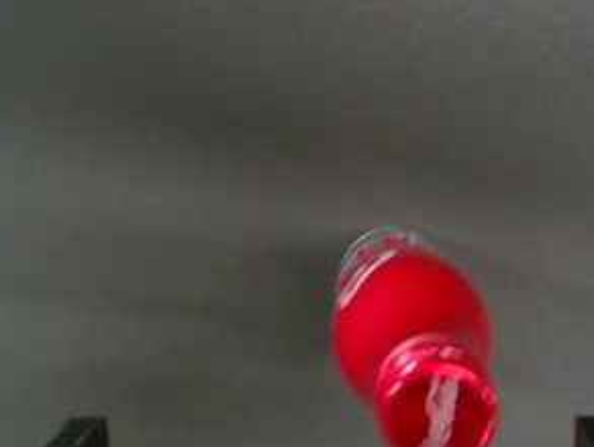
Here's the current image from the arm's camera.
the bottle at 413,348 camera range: 19.4 cm
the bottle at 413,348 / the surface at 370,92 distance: 18.3 cm
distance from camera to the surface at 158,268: 36.5 cm
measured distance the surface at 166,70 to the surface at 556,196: 18.7 cm
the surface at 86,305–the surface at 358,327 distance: 17.4 cm
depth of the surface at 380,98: 35.4 cm
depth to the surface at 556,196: 35.5 cm
